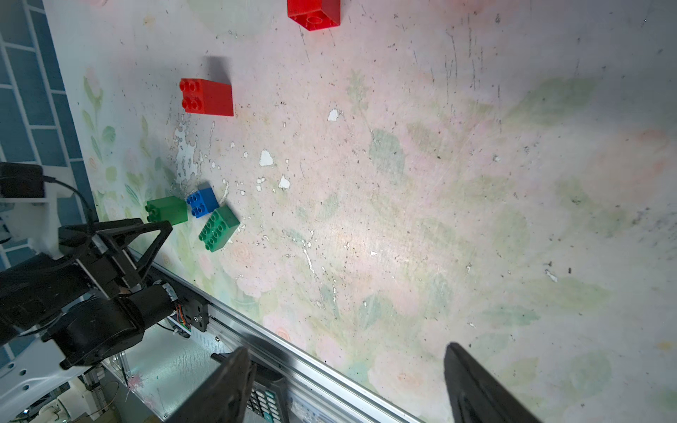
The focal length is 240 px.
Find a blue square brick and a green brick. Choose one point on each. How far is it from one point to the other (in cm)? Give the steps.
Blue square brick: at (203, 203), depth ≈ 33.0 cm
Green brick: at (222, 225), depth ≈ 31.9 cm
Difference across the image ≈ 4.3 cm
Depth difference = 33.0 - 31.9 = 1.1 cm
Total distance = √(difference across the image² + depth difference²) = √(4.3² + 1.1²) = 4.4 cm
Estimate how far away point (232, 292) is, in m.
0.390
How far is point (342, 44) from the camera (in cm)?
21.3
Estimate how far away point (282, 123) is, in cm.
26.2
